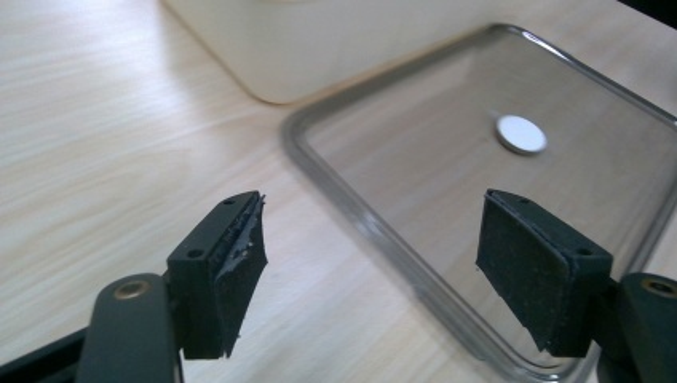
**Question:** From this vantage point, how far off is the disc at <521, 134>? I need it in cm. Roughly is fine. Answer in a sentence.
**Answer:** The estimated depth of the disc at <521, 134> from the camera is 25cm.

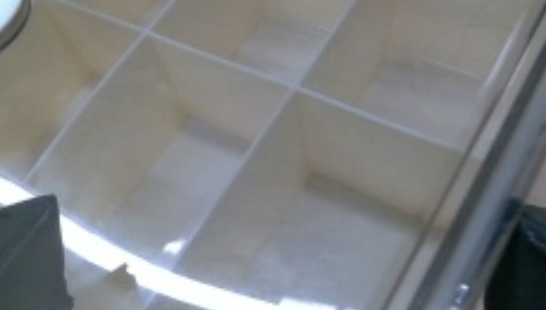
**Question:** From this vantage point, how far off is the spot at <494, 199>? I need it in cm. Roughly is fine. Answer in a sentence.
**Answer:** The estimated depth of the spot at <494, 199> from the camera is 9cm.

